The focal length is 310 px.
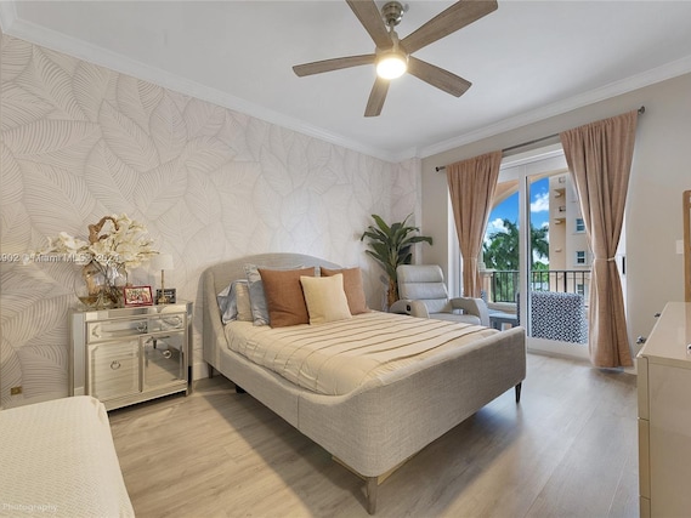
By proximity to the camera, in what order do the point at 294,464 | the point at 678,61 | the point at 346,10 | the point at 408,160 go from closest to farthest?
1. the point at 294,464
2. the point at 346,10
3. the point at 678,61
4. the point at 408,160

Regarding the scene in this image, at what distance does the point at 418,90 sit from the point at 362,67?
609mm

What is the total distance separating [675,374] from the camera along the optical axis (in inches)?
32.8

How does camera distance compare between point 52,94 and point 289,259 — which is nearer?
point 52,94

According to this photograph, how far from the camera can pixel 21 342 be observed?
2085 millimetres

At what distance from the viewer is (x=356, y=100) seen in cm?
299

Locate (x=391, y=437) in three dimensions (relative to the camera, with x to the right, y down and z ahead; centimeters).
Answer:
(20, 75, 129)

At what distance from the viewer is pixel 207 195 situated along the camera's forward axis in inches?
112

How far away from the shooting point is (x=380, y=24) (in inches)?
63.1

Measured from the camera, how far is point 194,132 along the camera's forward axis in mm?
2794

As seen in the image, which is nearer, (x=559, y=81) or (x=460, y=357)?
(x=460, y=357)

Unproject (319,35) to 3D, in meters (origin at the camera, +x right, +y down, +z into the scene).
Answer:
(-0.17, -1.56, 2.16)

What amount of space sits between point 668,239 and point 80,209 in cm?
461

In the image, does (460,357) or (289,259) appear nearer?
(460,357)

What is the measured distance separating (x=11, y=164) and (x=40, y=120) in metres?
0.36

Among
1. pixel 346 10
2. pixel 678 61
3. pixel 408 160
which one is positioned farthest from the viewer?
pixel 408 160

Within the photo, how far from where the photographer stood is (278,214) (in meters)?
3.31

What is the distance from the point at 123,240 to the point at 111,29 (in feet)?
4.73

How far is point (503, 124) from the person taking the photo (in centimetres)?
343

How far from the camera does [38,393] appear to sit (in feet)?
7.01

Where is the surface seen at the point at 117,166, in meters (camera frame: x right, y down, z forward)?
(-1.77, -0.72, 2.43)

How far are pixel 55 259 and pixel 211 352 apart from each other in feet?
4.17

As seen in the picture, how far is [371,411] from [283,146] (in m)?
2.90
